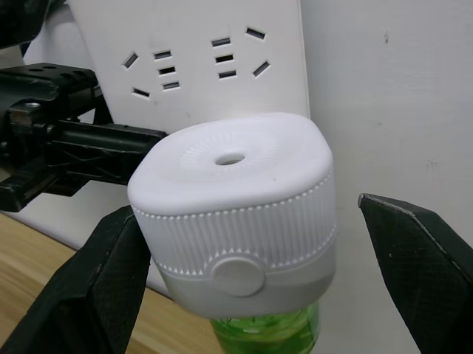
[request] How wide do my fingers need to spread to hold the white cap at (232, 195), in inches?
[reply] Roughly 2.0 in
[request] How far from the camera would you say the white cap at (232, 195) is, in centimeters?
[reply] Roughly 6.5 cm
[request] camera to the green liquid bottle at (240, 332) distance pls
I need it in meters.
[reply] Roughly 0.101 m
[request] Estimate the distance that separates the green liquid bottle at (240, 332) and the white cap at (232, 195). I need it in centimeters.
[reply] Roughly 6.2 cm
